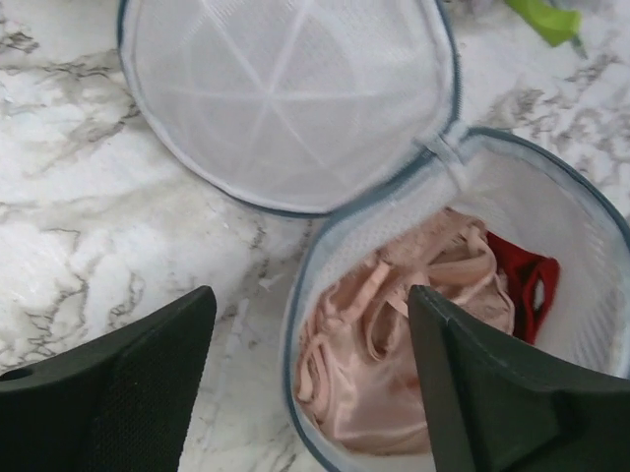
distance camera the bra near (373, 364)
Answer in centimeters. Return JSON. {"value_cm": 22.8}
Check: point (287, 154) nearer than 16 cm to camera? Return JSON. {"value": false}
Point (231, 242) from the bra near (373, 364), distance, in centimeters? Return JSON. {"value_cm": 11.1}
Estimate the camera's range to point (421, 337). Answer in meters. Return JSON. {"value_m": 0.132}
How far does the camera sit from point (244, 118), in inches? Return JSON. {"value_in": 8.6}
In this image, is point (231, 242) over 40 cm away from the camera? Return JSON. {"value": false}
